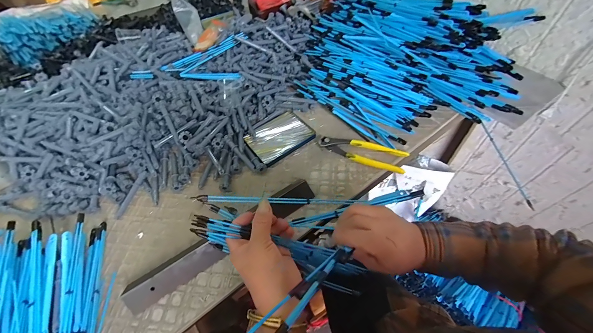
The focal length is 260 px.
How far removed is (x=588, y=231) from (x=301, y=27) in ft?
2.900

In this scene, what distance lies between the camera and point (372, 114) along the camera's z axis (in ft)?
1.745

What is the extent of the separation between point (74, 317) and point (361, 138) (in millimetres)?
532

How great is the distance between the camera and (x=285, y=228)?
0.332 meters

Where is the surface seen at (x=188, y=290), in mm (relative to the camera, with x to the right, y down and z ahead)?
(-160, 184, 382)

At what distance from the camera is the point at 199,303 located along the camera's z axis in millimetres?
369

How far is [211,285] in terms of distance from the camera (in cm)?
38.3

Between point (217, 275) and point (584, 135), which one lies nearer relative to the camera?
point (217, 275)

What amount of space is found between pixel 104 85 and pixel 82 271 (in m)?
0.384

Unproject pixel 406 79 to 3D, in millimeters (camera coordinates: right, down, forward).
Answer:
(234, -185, 549)

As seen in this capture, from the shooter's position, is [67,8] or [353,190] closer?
[353,190]

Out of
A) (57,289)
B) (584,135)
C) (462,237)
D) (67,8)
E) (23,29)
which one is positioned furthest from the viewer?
(67,8)

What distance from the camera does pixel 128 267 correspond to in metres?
0.407

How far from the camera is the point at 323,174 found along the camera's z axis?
48.0 centimetres

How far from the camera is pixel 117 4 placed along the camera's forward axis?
3.144 feet

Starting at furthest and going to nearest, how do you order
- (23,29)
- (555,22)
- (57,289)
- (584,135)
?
1. (23,29)
2. (584,135)
3. (555,22)
4. (57,289)

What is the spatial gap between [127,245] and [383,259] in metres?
0.410

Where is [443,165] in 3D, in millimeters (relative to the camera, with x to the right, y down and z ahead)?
(460, -3, 810)

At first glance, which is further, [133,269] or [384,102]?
[384,102]

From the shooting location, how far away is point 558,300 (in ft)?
0.869

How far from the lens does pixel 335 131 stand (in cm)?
55.8

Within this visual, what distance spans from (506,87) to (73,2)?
4.872ft

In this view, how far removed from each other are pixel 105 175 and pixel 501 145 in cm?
96.4
